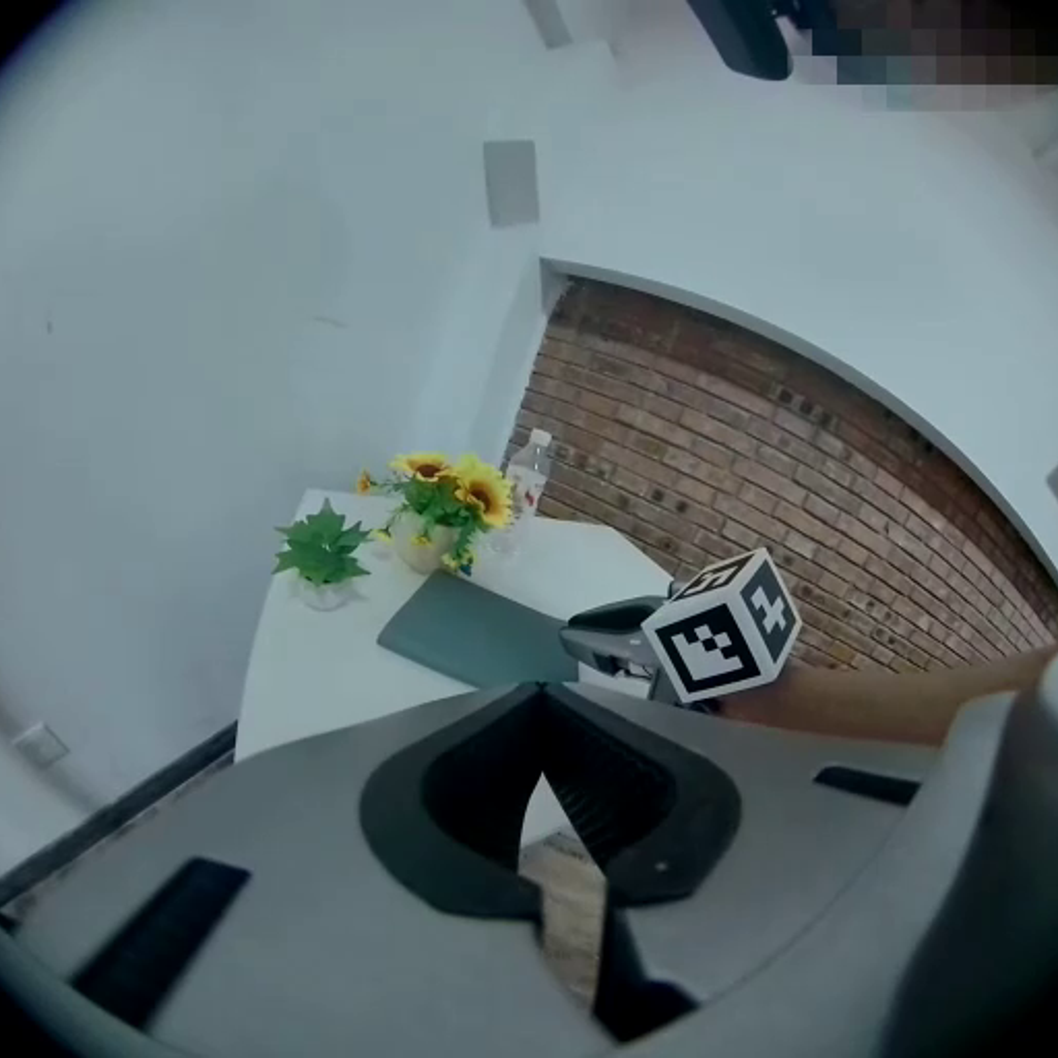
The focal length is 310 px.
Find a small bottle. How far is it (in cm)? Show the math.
Location: (532, 463)
Edge pixels: (498, 550), (542, 430)
Size in the image = √((542 - 498)² + (550 - 430)²) = 128 px
True size ≈ 22.0 cm
Depth = focal length · true size / size in the image = 310 · 22.0 / 128 = 53.3 cm
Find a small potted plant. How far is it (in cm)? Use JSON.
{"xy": [319, 546], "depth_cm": 28.4}
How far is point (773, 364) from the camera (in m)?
0.71
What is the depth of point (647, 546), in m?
0.95
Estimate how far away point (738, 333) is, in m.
0.72
